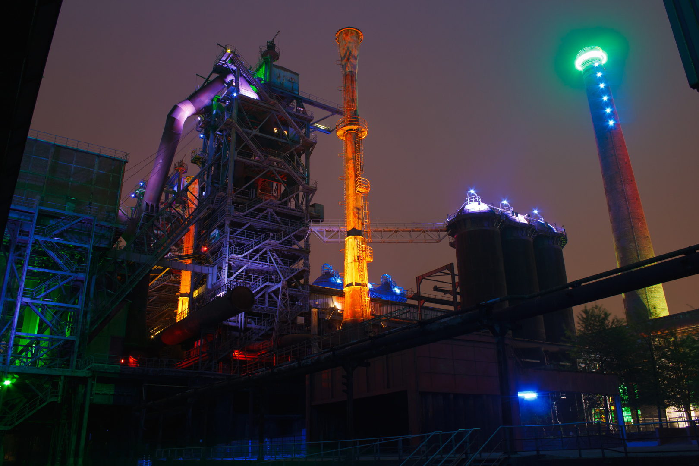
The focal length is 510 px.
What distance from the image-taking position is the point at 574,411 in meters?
34.2

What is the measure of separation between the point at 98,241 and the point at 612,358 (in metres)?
40.8

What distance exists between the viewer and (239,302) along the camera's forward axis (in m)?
34.3

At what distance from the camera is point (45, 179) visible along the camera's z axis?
39.1 m

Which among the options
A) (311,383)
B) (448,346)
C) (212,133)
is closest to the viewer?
(448,346)

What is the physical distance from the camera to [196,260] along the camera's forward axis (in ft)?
171

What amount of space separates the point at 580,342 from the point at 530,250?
12650mm

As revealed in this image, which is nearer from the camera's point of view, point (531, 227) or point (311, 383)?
point (311, 383)

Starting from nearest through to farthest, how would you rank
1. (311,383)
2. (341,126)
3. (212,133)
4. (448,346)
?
(448,346), (311,383), (341,126), (212,133)

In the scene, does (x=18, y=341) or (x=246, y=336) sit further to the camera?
(x=246, y=336)

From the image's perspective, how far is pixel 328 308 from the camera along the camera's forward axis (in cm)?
5288

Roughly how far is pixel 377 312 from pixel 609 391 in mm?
26779

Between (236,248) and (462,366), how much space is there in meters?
27.1

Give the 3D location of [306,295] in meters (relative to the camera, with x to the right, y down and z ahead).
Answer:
(-4.08, 5.99, 49.25)

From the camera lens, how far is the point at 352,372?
62.4 ft

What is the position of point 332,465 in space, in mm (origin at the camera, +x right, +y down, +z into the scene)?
(-597, 8345, 18406)

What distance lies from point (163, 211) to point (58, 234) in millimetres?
8624

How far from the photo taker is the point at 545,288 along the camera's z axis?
53.8m

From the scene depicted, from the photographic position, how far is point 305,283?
50.4 metres

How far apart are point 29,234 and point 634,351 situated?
45639 millimetres

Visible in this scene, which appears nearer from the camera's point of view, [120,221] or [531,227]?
[120,221]

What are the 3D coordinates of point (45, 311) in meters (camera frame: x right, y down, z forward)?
(-21.87, 5.67, 36.88)

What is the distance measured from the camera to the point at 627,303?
60.8m
